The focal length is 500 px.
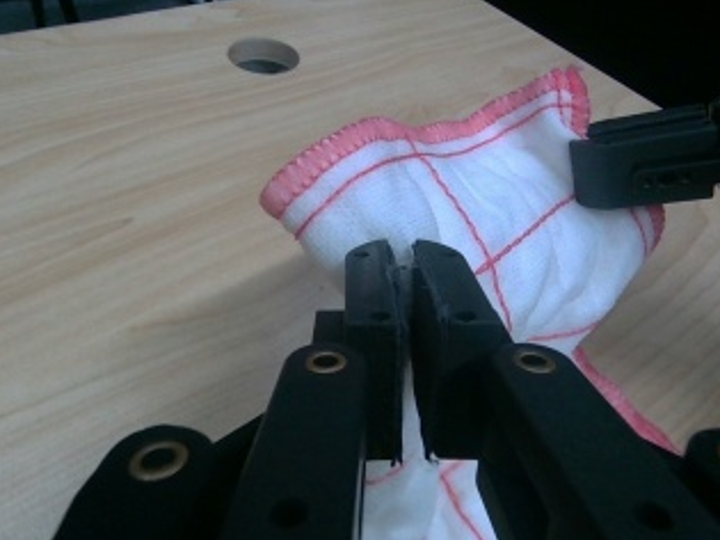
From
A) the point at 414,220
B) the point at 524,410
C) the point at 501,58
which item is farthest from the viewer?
the point at 501,58

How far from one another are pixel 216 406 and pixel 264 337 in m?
0.034

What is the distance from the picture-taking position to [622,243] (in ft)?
0.556

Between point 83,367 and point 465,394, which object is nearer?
point 465,394

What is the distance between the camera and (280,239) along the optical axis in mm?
242

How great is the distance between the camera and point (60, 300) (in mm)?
202

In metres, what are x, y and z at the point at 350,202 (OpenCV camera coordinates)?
(-0.002, -0.013, 0.099)

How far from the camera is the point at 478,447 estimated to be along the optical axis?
0.259ft

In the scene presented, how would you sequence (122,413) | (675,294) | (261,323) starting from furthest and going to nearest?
(675,294) → (261,323) → (122,413)

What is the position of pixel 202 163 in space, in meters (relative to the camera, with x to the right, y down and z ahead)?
(-0.086, -0.058, 0.268)

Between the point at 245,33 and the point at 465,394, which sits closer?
the point at 465,394

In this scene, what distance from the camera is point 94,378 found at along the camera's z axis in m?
0.184

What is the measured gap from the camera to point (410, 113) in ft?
1.083

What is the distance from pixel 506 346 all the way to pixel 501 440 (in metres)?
0.013

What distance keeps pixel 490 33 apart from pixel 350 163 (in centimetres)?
39.2

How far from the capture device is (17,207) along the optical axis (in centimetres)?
22.9

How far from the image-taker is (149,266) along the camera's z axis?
0.220 m

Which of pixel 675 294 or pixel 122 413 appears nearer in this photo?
pixel 122 413

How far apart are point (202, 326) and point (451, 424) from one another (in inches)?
5.91

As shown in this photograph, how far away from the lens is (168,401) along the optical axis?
0.602 ft

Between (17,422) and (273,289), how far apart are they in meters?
0.106

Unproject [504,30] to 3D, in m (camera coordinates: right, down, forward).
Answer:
(0.127, -0.211, 0.436)

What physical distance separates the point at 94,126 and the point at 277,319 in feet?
0.529
